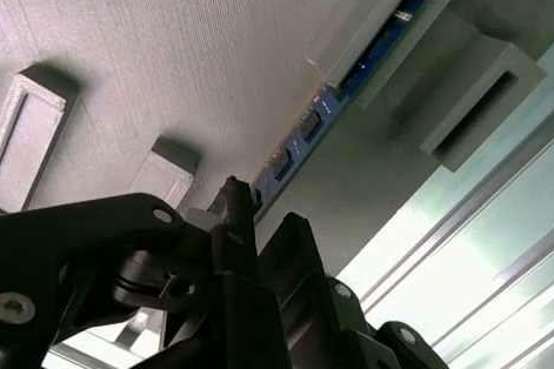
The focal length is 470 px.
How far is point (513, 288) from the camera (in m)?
0.197
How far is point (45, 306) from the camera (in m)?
0.074
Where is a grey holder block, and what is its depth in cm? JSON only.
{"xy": [481, 88], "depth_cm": 12.7}
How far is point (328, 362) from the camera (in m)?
0.100
